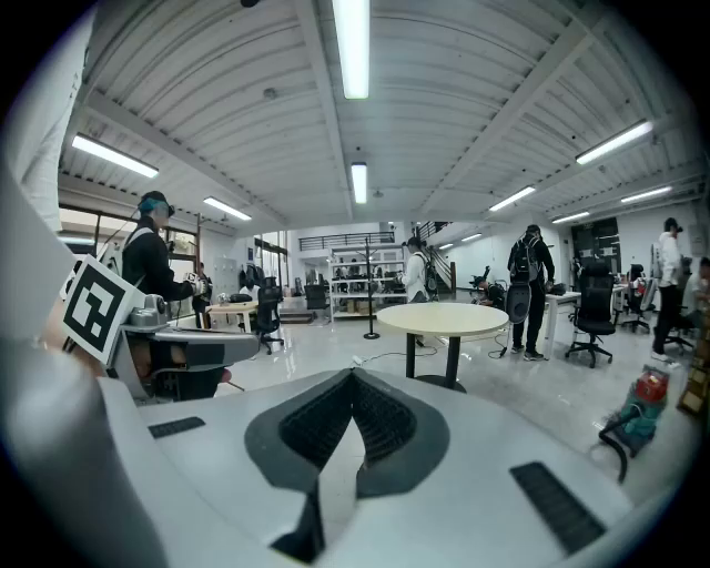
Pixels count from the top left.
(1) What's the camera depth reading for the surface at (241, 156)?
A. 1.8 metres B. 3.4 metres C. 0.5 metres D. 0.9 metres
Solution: A
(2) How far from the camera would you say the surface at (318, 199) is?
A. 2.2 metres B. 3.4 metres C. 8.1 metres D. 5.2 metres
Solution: B
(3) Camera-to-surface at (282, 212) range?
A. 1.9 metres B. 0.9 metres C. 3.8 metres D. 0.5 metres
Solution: C
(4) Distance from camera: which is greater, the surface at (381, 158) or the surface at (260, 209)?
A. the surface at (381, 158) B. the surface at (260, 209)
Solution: B
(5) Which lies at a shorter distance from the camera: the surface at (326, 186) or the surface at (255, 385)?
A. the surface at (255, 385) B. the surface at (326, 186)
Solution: A
